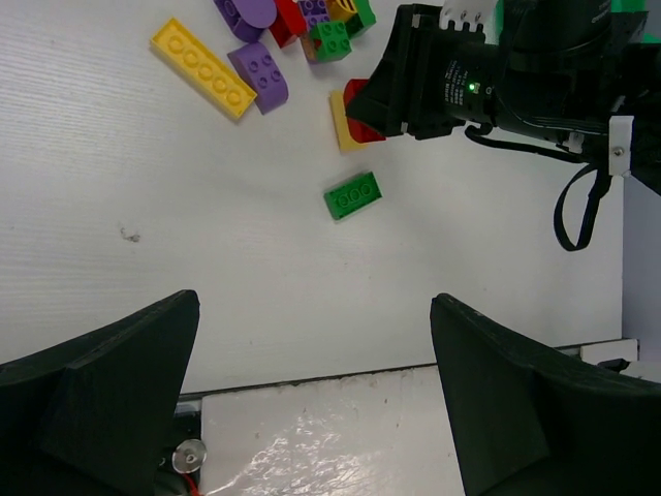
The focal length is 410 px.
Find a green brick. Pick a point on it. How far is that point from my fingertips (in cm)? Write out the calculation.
Where the fingertips would meet: at (311, 299), depth ≈ 14.9 cm
Green brick: at (358, 191), depth ≈ 43.3 cm
Forward = object depth - fingertip depth = 43.3 - 14.9 = 28.4 cm
Right of the fingertips ≈ 4.0 cm
Down from the fingertips ≈ -8.3 cm
Straight-line distance = √(forward² + right² + down²) = √(28.4² + 4.0² + (-8.3)²) = 29.9 cm
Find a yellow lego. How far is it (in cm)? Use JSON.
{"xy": [182, 51], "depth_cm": 34.9}
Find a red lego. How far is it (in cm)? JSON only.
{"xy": [362, 133], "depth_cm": 41.1}
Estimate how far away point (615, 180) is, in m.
0.714
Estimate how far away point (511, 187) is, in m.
0.573
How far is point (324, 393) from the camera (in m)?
0.426
